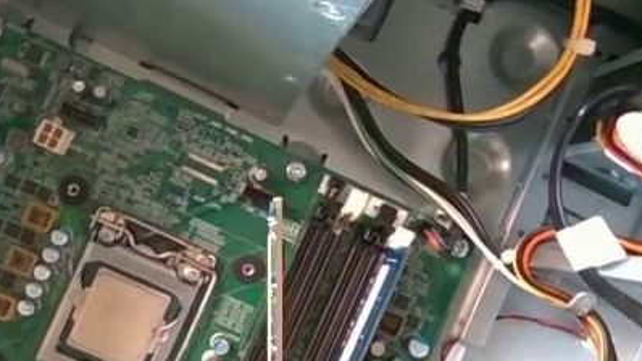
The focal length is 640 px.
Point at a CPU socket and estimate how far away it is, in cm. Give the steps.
Position in the image: (131, 307)
Endpoints: (66, 291), (187, 342)
Size in the image = sqrt((187 - 66)^2 + (342 - 291)^2) = 131 px
Real size ≈ 5.0 cm
Depth = focal length * real size / size in the image = 640 * 5.0 / 131 = 24.4 cm
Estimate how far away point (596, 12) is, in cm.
26.4
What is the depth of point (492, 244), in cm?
24.7
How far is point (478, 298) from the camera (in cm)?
26.5
